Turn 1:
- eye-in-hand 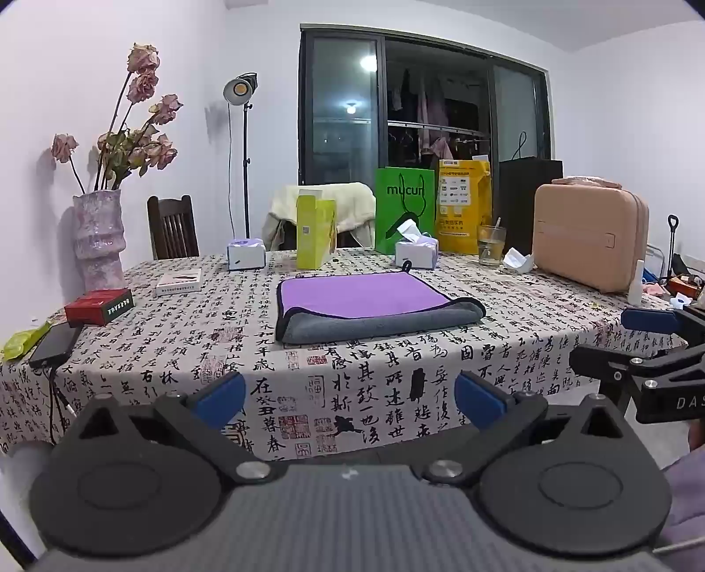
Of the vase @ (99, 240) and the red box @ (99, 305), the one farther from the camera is the vase.
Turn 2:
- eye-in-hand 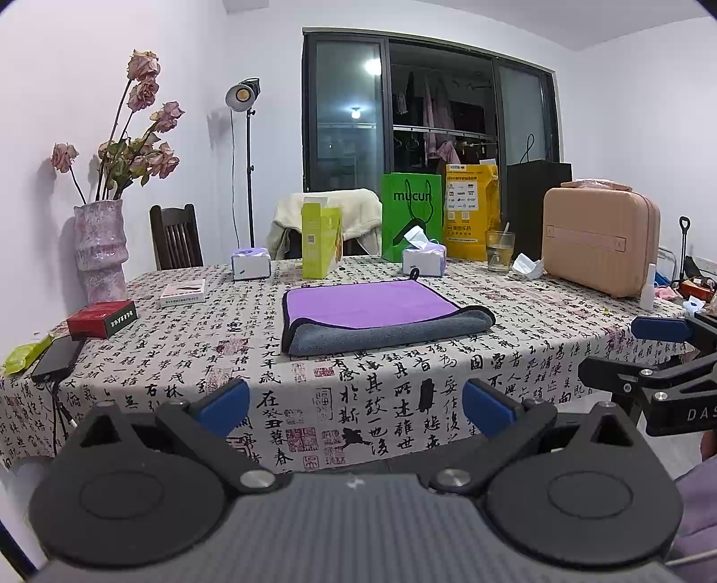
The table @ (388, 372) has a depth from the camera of 0.4 metres.
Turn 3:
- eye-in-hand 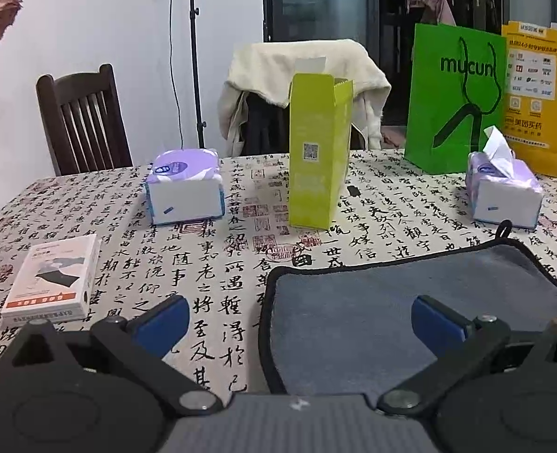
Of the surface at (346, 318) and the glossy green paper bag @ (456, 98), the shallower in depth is the surface at (346, 318).
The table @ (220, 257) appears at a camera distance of 0.4 metres.
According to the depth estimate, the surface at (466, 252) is 0.3 metres from the camera.
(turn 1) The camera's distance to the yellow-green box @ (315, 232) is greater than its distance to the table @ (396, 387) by 0.4 metres.
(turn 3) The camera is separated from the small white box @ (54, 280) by 0.3 metres.
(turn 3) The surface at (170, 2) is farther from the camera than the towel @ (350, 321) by 1.1 metres.
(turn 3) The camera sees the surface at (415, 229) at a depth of 0.4 metres.
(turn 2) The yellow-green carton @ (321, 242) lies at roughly 0.8 metres from the camera.
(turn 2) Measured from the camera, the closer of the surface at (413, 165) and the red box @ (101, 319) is the red box @ (101, 319).
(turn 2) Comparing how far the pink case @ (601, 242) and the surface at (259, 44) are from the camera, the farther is the surface at (259, 44).
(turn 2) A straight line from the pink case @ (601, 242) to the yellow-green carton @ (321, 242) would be 0.7 metres long.
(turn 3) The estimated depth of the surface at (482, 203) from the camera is 0.4 metres.
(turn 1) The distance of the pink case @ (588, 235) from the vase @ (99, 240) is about 1.1 metres.
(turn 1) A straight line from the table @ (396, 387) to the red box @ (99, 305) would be 0.5 metres long.
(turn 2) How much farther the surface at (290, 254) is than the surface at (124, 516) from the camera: 1.7 metres.
